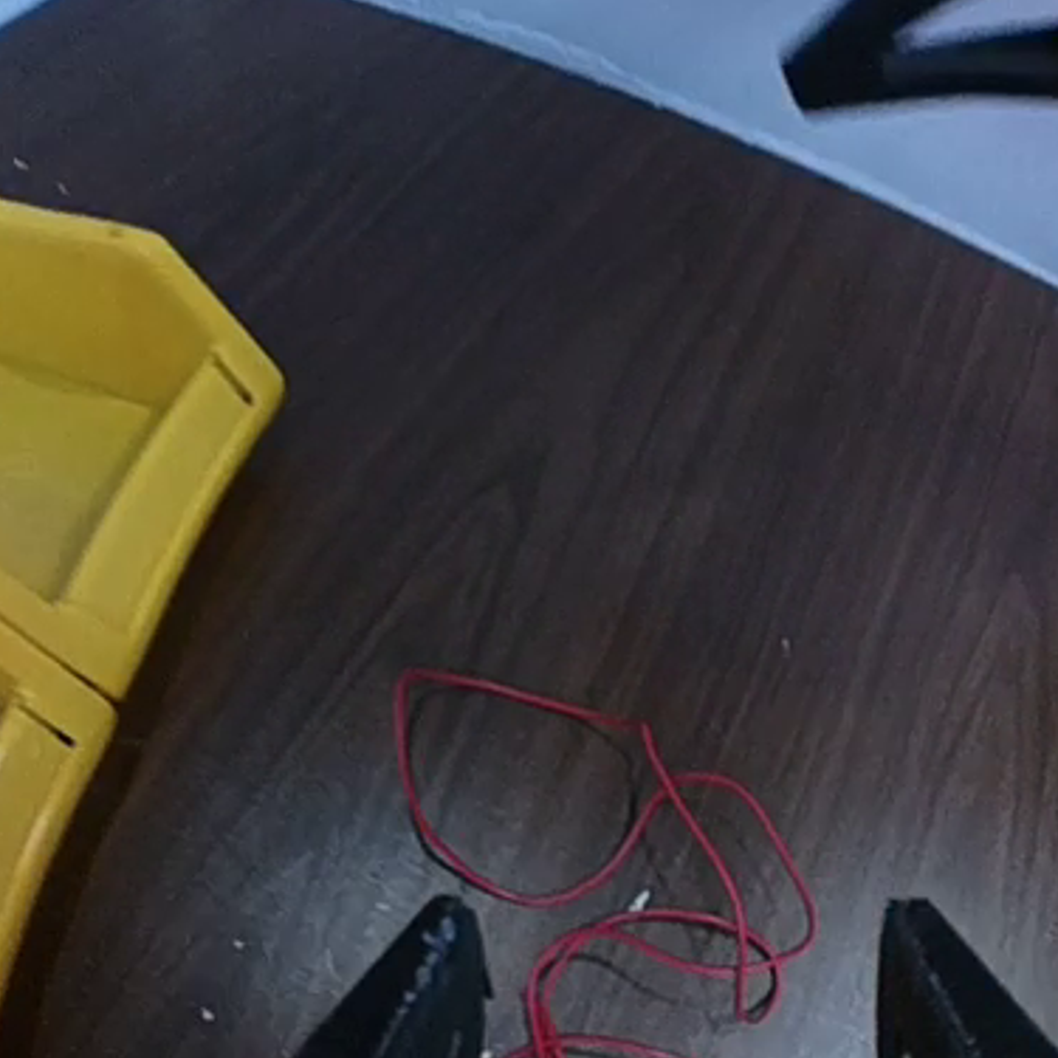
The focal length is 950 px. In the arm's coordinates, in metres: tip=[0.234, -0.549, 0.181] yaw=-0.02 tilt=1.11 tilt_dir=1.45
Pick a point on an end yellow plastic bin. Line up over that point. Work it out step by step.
End yellow plastic bin: pixel (4, 385)
Going straight down, the gripper lands at: (547, 1036)
Error right in the image ~ -0.223 m
Error up in the image ~ 0.185 m
Image right, in the arm's axes = (cos(yaw), sin(yaw)) = (cos(-0.02), sin(-0.02)) = (1.000, -0.020)
Image up, in the arm's axes = (-sin(yaw), cos(yaw)) = (0.020, 1.000)
Move = error right * image right + error up * image up = -0.223 * (1.000, -0.020) + 0.185 * (0.020, 1.000) = (-0.219, 0.189) m
New position = tip + move = (0.234, -0.549) + (-0.219, 0.189) = (0.015, -0.360) m
Distance to move = sqrt((-0.219)**2 + 0.189**2) = 0.289 m
Already lined up (within 0.02 m)? 0.289 >= 0.02, so no
